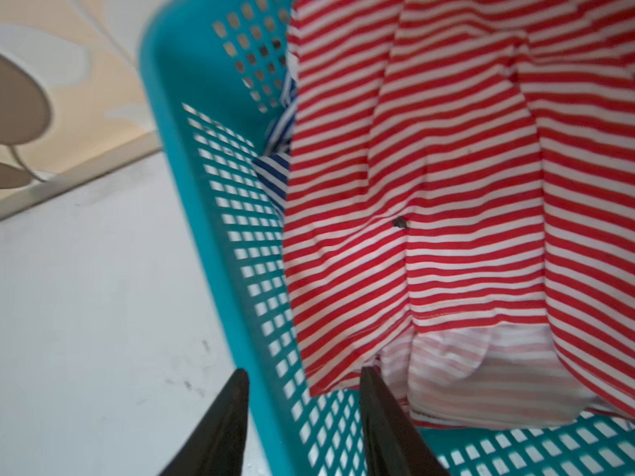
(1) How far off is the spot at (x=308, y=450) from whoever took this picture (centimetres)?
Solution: approximately 13.9 cm
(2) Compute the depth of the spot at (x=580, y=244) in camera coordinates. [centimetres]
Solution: approximately 14.0 cm
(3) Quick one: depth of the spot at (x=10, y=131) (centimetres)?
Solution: approximately 22.4 cm
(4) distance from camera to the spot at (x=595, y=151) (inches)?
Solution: approximately 5.2 in
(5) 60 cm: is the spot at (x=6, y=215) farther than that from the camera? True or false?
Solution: false
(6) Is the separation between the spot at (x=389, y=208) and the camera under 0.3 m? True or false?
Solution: true
